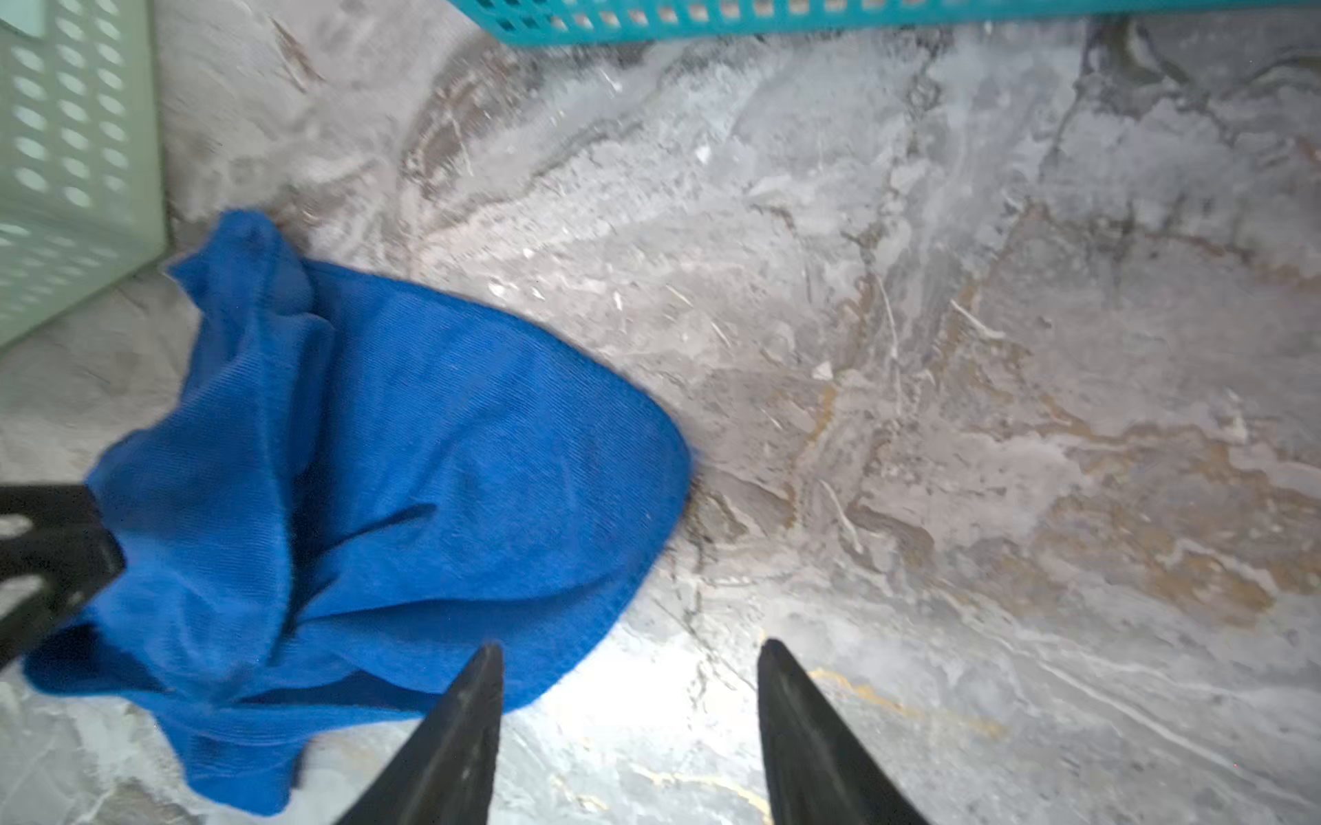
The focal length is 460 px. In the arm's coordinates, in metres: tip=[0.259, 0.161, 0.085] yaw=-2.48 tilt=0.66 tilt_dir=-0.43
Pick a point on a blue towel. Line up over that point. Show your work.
Blue towel: at (406, 485)
Spot straight below the gripper: (695, 581)
Gap right in the image ≈ -0.119 m
Gap up in the image ≈ 0.031 m
Image right, in the arm's axes = (cos(yaw), sin(yaw)) = (cos(-2.48), sin(-2.48)) = (-0.789, -0.614)
Image up, in the arm's axes = (-sin(yaw), cos(yaw)) = (0.614, -0.789)
Move = gap right × image right + gap up × image up = -0.119 × (-0.789, -0.614) + 0.031 × (0.614, -0.789) = (0.113, 0.049) m
Target = tip + move = (0.259, 0.161) + (0.113, 0.049) = (0.372, 0.210) m
Length of the move = √(0.113² + 0.049²) = 0.123 m
Lined up to begin with (within 0.02 m)? 0.123 ≥ 0.02, so no
